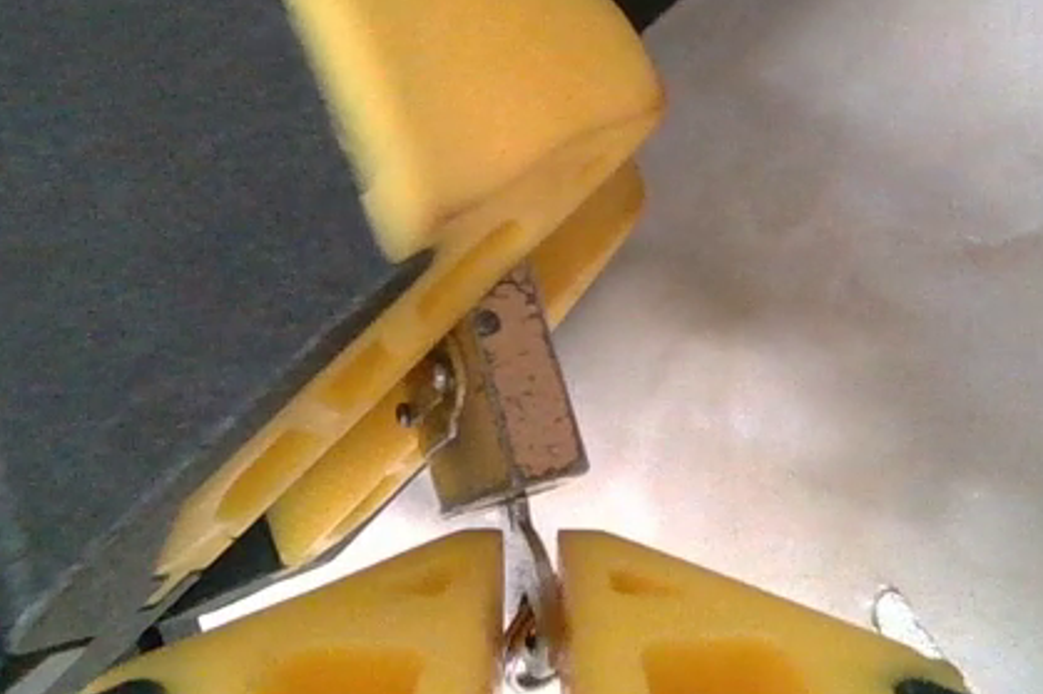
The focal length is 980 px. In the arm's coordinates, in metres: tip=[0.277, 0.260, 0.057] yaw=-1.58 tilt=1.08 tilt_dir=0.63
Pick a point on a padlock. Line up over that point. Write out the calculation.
Padlock: pixel (506, 404)
Spot straight below the gripper: (532, 579)
Offset right in the image ≈ 0.002 m
Offset up in the image ≈ 0.016 m
Image right, in the arm's axes = (cos(yaw), sin(yaw)) = (cos(-1.58), sin(-1.58)) = (-0.009, -1.000)
Image up, in the arm's axes = (-sin(yaw), cos(yaw)) = (1.000, -0.009)
Move = offset right * image right + offset up * image up = 0.002 * (-0.009, -1.000) + 0.016 * (1.000, -0.009) = (0.016, -0.002) m
Goal = tip + move = (0.277, 0.260) + (0.016, -0.002) = (0.293, 0.258) m
Distance to move = sqrt(0.016^2 + (-0.002)^2) = 0.016 m
Lined up before the move (within 0.02 m)? 0.016 < 0.02, so yes
